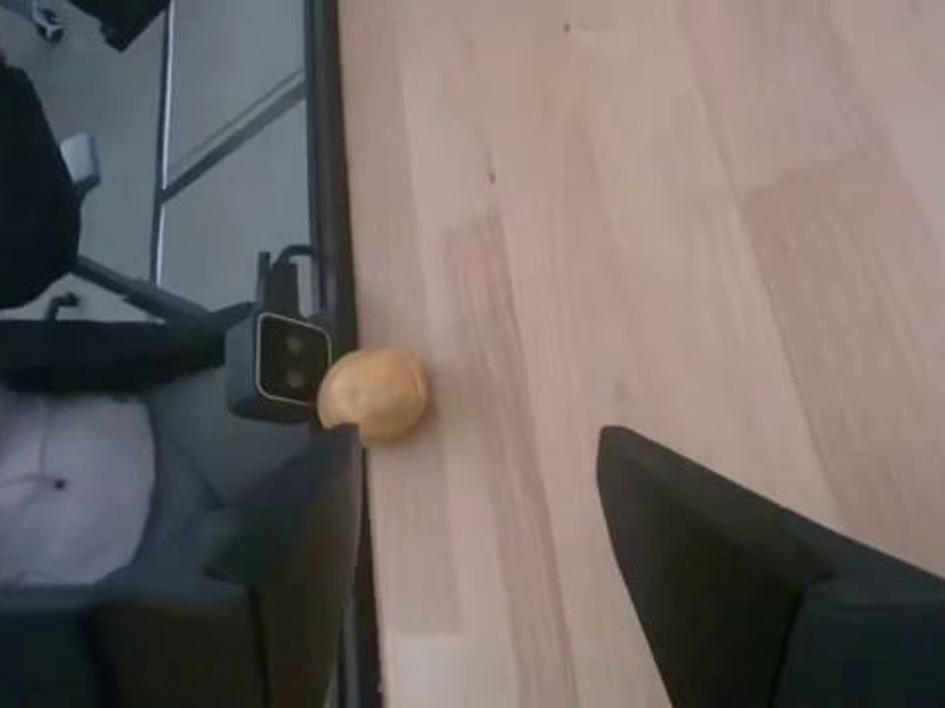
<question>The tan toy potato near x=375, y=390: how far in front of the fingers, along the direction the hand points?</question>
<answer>about 157 millimetres</answer>
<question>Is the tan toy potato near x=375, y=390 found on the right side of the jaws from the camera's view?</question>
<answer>no</answer>
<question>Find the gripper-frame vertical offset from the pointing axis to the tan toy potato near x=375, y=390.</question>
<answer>57 millimetres down</answer>
